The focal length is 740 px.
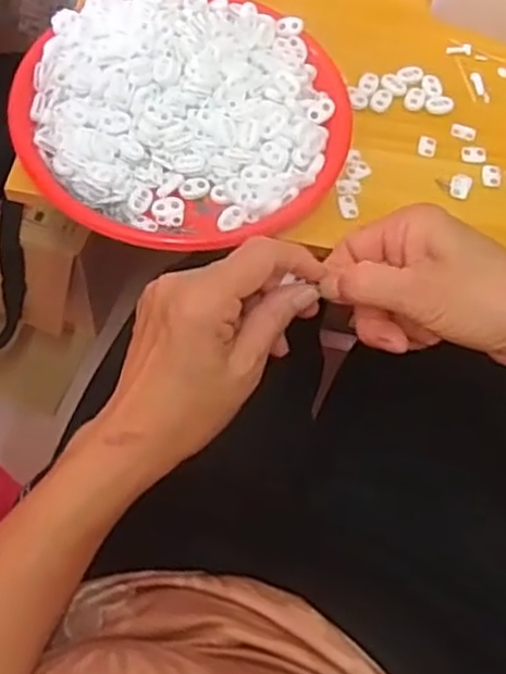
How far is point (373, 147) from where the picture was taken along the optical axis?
0.55 metres

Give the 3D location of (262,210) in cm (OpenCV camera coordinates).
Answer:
(0.6, -8.6, 49.2)

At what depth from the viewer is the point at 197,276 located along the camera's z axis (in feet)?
1.17

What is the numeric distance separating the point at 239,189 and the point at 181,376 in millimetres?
189

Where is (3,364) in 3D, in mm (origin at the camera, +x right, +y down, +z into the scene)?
(-318, 32, 943)

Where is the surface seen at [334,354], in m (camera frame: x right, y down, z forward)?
(0.069, 0.011, 0.663)

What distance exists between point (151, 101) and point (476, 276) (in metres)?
0.26

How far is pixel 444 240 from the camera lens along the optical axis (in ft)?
1.21

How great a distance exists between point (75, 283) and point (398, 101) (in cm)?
40.5

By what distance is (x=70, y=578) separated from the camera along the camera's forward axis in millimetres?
373

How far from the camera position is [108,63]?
49.2 cm

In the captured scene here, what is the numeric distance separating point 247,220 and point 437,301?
0.568 ft

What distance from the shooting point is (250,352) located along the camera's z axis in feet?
1.23

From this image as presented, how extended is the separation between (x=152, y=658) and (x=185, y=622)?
33mm

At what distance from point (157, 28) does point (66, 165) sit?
12.2 cm

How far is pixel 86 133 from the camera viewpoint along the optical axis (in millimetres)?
489

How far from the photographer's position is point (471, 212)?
0.53 metres

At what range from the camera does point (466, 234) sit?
36.4 centimetres
